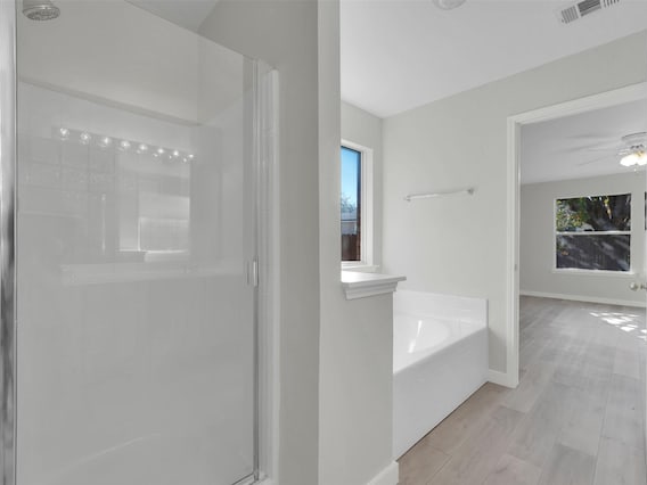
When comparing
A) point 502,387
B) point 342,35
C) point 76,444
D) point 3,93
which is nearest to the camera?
point 3,93

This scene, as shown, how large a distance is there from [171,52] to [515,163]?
7.96ft

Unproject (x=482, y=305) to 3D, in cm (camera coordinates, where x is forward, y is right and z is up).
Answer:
(269, 131, -52)

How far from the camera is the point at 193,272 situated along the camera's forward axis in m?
1.30

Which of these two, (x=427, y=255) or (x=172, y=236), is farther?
(x=427, y=255)

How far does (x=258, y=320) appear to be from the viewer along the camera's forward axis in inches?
53.7

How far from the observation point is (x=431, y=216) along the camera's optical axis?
3.08 meters

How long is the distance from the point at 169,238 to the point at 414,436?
1670 millimetres

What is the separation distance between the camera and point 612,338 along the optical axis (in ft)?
12.3

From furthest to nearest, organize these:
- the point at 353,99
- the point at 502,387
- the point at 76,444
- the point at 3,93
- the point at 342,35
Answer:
the point at 353,99 → the point at 502,387 → the point at 342,35 → the point at 76,444 → the point at 3,93

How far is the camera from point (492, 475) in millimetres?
1594

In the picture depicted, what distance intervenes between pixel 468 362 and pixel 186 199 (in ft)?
7.22

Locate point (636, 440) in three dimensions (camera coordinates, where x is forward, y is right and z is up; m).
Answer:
(1.85, 1.78, -1.12)

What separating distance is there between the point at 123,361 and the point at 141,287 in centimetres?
28

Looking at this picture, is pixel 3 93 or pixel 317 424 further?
pixel 317 424

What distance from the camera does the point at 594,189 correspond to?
6007 mm

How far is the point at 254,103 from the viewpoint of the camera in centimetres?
135

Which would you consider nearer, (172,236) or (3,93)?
(3,93)

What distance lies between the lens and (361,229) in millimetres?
3419

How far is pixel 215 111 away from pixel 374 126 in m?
2.33

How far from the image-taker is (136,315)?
1.21 m

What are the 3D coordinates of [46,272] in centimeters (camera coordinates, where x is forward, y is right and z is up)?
(106, -89, -10)

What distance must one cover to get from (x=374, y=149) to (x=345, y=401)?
104 inches
